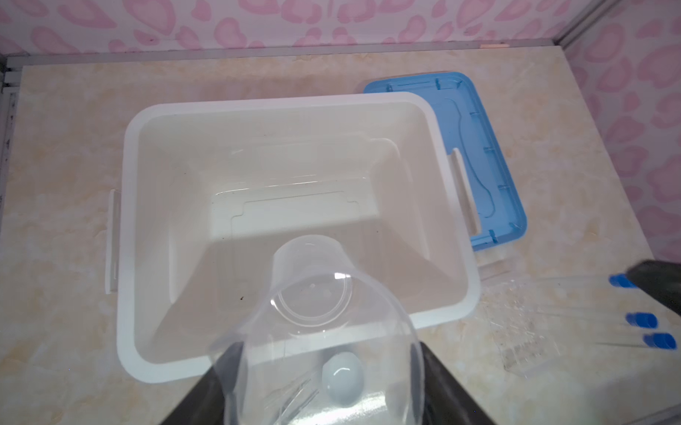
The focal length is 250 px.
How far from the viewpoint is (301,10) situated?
1.494 ft

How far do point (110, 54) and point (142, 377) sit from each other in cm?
54.0

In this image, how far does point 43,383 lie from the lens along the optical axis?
0.296 metres

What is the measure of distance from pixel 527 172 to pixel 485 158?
0.097 metres

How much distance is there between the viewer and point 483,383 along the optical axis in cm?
40.3

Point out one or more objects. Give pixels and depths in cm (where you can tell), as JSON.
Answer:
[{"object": "white bin", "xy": [287, 104], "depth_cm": 26.6}, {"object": "clear beaker", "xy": [314, 319]}]

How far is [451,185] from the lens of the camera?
27.8cm

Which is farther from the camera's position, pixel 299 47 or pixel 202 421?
pixel 299 47

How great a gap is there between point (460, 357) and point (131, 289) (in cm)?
44.9

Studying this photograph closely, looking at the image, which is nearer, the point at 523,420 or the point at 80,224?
the point at 80,224

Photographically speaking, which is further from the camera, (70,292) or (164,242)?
(70,292)

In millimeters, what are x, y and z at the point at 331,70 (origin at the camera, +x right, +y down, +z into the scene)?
(-19, -264, 497)

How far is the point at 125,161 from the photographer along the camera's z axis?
8.62 inches

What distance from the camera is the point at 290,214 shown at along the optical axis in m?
0.407

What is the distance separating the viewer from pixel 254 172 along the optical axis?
14.43 inches

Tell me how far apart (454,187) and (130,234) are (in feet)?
1.039

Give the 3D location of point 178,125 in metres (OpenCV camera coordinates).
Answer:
(-0.170, -0.085, 0.250)

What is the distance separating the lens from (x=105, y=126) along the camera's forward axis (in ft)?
1.274
